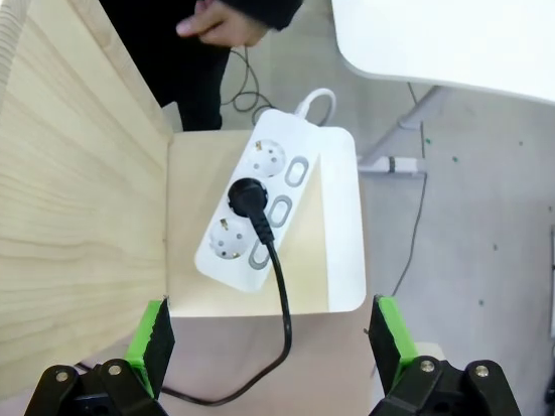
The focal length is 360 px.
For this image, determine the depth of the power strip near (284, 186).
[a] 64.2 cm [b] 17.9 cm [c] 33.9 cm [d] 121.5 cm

[c] 33.9 cm

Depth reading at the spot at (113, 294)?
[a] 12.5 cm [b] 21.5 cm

[b] 21.5 cm

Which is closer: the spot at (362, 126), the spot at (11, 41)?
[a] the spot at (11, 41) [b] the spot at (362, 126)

[a] the spot at (11, 41)

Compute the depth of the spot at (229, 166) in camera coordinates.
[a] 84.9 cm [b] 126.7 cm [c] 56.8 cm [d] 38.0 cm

[d] 38.0 cm

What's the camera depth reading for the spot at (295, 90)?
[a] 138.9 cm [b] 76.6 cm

[a] 138.9 cm

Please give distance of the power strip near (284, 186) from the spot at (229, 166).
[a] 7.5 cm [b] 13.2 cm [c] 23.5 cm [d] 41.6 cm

[a] 7.5 cm

